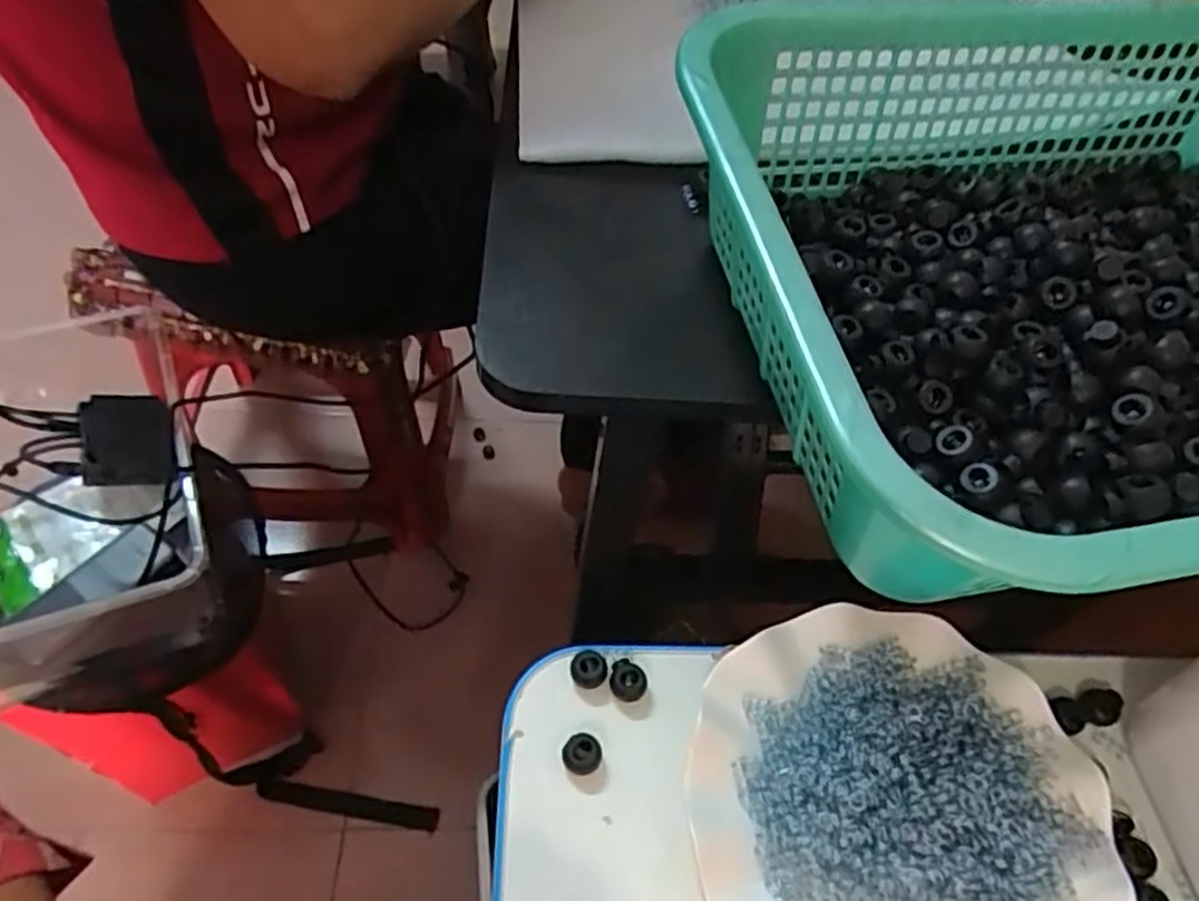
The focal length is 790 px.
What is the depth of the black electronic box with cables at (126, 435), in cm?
75.9
